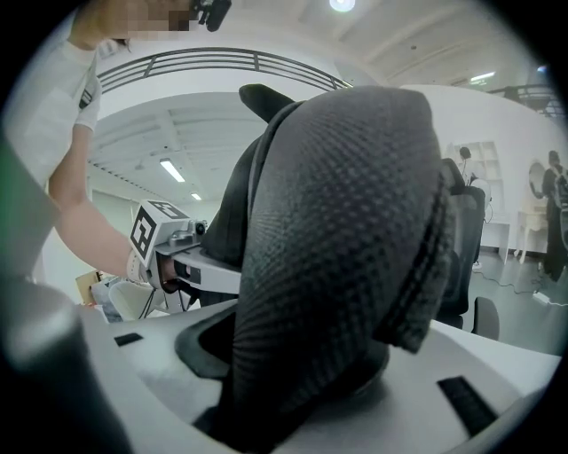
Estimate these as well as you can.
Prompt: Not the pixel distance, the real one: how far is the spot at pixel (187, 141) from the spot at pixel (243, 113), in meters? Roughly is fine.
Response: The distance separating the spot at pixel (187, 141) and the spot at pixel (243, 113) is roughly 1.07 meters.

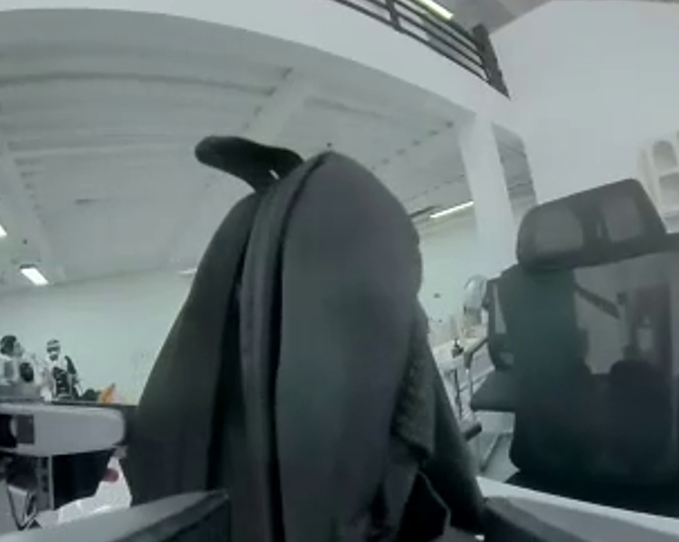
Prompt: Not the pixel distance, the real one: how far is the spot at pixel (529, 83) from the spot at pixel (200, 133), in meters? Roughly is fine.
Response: The distance separating the spot at pixel (529, 83) and the spot at pixel (200, 133) is roughly 3.11 meters.

